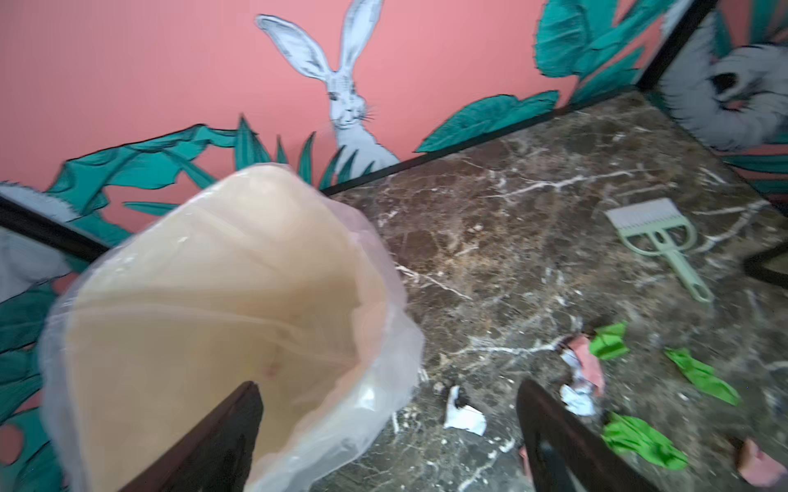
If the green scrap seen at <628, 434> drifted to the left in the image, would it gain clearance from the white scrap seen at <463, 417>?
no
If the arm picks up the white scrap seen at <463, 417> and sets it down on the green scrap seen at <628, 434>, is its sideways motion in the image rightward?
yes
